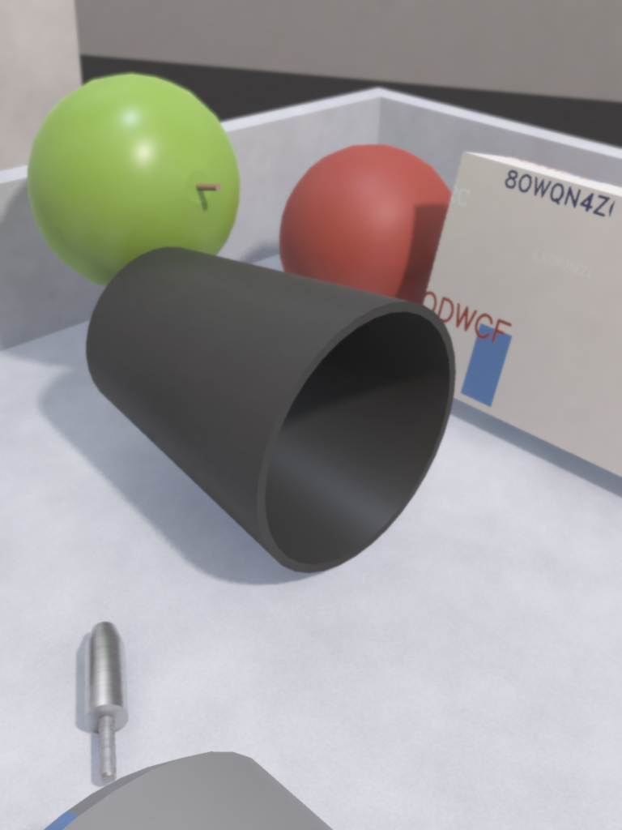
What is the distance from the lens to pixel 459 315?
0.37m

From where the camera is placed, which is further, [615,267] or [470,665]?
[615,267]

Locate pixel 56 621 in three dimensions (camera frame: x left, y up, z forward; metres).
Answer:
(0.074, -0.060, 0.277)

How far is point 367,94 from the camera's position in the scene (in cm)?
53.0

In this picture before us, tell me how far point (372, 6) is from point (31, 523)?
3525 mm

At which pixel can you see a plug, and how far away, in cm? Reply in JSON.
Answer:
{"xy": [105, 692], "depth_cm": 24.1}

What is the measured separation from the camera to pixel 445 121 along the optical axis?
1.649 feet

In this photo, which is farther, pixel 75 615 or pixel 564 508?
pixel 564 508

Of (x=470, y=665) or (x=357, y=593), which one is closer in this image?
(x=470, y=665)

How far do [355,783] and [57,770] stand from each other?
73mm

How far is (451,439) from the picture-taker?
0.37m

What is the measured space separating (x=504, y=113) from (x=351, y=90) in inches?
22.56

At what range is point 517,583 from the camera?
0.977 feet

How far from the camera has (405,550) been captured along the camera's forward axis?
309 mm

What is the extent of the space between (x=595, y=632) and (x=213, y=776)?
16.3 cm

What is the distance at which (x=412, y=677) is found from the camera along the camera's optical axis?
10.37 inches

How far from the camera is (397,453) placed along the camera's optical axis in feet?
1.05

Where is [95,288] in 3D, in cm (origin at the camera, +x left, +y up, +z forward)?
(9.9, 5.8, 43.8)
